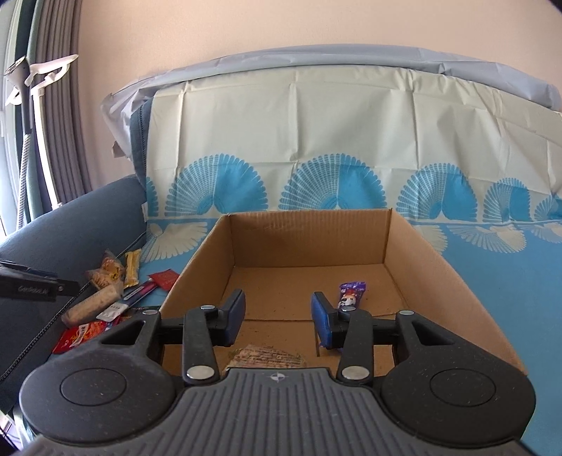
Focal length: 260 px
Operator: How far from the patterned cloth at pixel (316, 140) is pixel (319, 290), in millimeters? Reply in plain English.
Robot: I get 390 millimetres.
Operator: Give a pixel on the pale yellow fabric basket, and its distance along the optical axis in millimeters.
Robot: This image doesn't seem to have a pale yellow fabric basket in it.
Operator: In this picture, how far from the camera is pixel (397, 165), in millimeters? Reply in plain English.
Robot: Depth: 612 millimetres.
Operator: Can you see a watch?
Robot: no
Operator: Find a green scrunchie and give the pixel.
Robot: I can't see the green scrunchie here.
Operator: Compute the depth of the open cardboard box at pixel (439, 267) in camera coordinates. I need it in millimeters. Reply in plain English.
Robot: Its depth is about 260 millimetres.
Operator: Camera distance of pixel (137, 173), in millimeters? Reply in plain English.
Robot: Close to 650 millimetres.
